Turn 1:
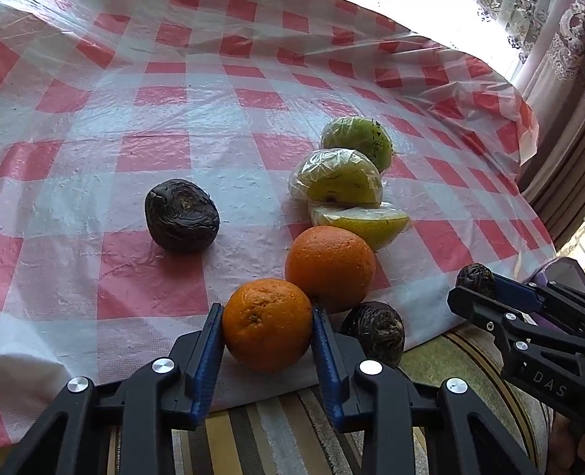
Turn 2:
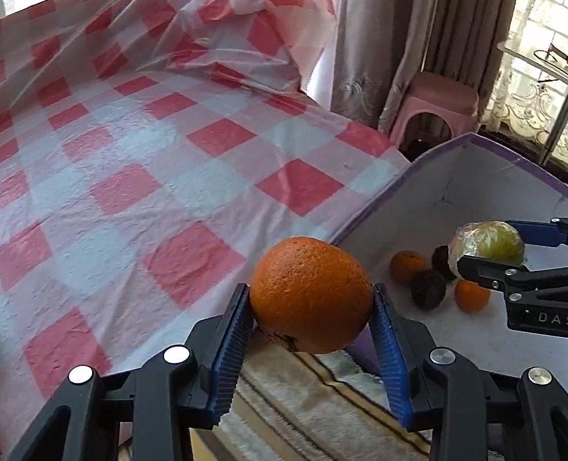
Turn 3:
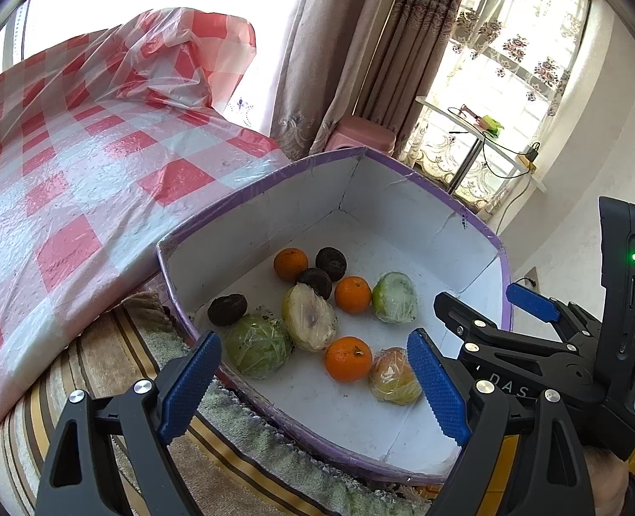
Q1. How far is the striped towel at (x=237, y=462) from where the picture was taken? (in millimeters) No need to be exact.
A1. 92

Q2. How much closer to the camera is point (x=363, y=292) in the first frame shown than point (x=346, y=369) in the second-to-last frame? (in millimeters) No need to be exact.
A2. 65

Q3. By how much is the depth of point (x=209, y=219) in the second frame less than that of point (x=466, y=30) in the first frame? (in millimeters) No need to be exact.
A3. 403

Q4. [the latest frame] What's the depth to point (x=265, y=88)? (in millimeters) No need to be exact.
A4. 929

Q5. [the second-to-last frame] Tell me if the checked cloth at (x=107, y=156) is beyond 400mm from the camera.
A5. no

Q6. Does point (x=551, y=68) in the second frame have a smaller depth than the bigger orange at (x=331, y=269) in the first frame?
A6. no

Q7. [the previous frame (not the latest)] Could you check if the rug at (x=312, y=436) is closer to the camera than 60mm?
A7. no

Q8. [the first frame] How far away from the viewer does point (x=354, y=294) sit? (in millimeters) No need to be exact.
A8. 129

